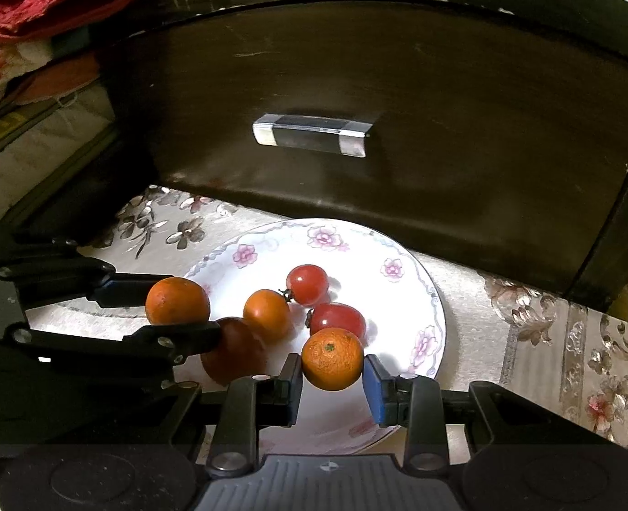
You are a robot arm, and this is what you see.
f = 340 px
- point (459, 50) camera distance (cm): 15.7
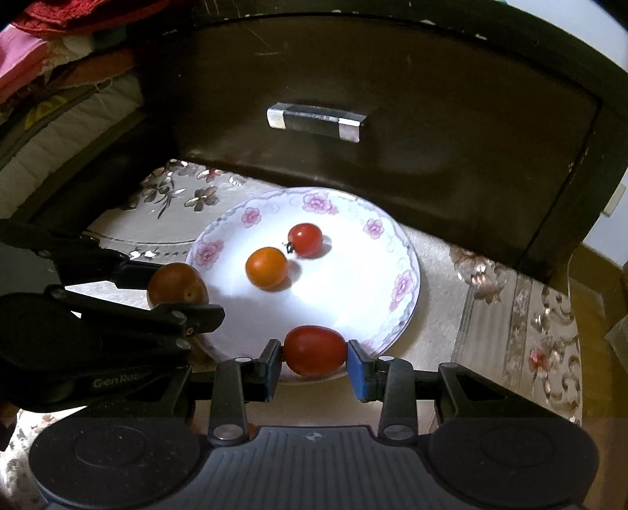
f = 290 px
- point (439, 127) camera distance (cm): 19.5
